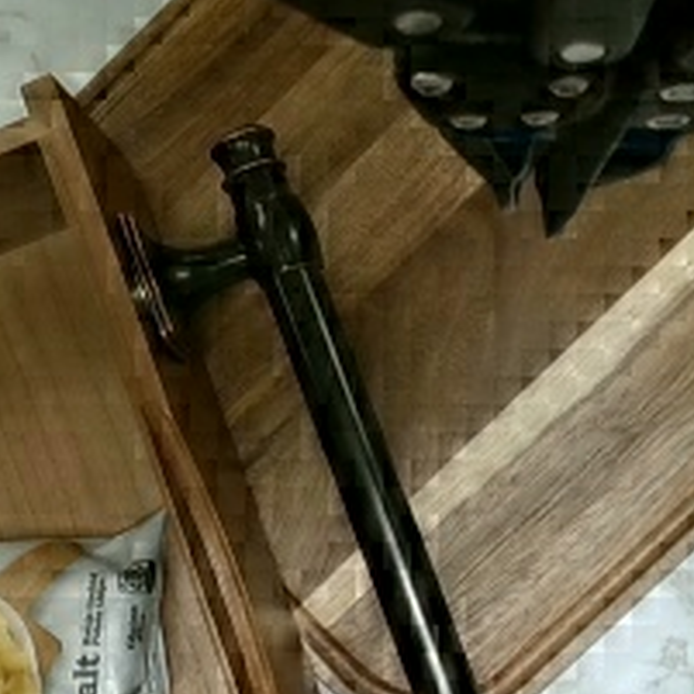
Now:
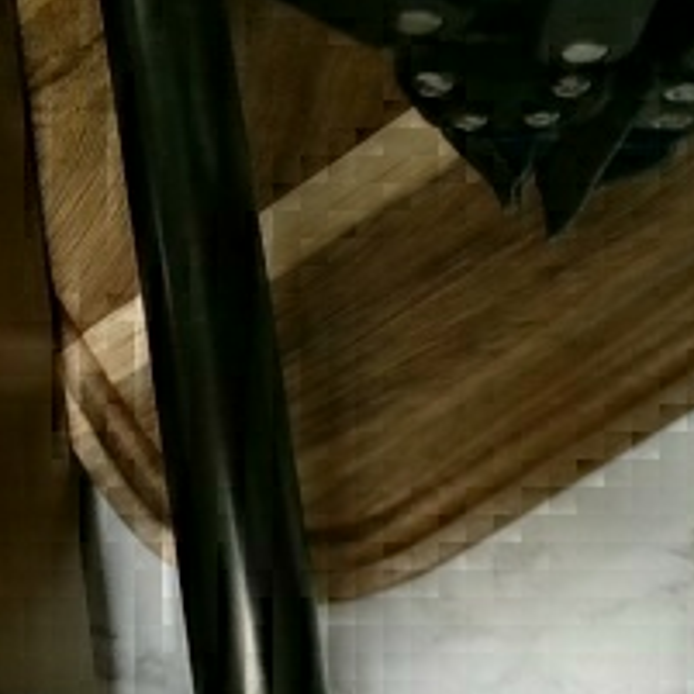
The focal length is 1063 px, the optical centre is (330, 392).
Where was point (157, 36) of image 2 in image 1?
[367, 484]
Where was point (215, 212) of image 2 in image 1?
[415, 568]
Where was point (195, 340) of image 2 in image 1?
[420, 634]
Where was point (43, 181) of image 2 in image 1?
[260, 518]
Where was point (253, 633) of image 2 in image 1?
out of view
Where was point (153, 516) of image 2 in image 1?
out of view
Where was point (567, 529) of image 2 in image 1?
[594, 661]
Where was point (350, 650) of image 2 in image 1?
out of view
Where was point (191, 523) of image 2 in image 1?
out of view
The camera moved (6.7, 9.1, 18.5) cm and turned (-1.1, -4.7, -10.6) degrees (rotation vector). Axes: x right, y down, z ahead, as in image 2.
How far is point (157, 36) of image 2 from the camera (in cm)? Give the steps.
Same point in image 1: (367, 484)
Lens distortion: small
Corrected for the turn = (367, 484) rotated by (1.1, 4.7, 10.6) degrees = (438, 477)
Shift in y = 477 - 36 = 441 px
Pixels from centre = 477 - 392 = 85 px
Depth = (focal length × move down - pixels from centre × move ahead) / shift = (1063 × 9.1 - 85 × 18.5) / 441 = (9673.3 - 1572.5) / 441 = 8100.8 / 441 = 18.4 cm
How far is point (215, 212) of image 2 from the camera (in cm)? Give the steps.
Same point in image 1: (415, 568)
Lens distortion: small
Corrected for the turn = (415, 568) rotated by (1.1, 4.7, 10.6) degrees = (470, 569)
Shift in y = 569 - 212 = 357 px
Pixels from centre = 569 - 392 = 177 px
Depth = (focal length × move down - pixels from centre × move ahead) / shift = (1063 × 9.1 - 177 × 18.5) / 357 = (9673.3 - 3274.5) / 357 = 6398.8 / 357 = 17.9 cm
